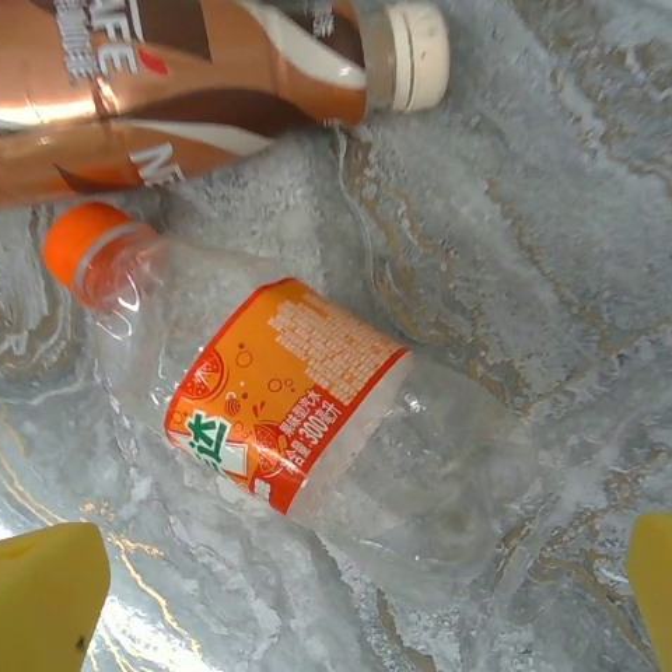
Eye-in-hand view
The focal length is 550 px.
Someone wants to drag the orange-red label to the brown bottle. Do they drag it right or left in the picture?
left
If the robot picked up the orange-red label, which way would it have to carry it in the image to reach the brown bottle, down or up?
up
